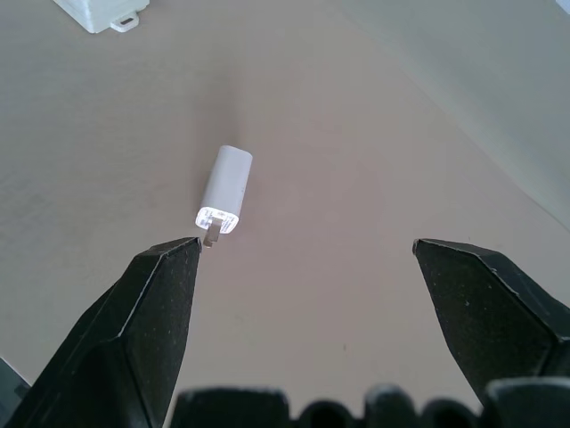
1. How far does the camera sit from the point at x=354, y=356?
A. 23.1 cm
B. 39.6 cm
A.
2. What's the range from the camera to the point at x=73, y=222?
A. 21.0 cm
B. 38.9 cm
A.
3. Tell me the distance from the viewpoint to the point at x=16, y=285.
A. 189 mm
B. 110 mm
A.
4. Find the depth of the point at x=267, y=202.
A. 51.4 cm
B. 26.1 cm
B.
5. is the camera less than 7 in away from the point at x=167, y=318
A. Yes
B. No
A.
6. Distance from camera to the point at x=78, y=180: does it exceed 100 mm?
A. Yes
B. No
A.
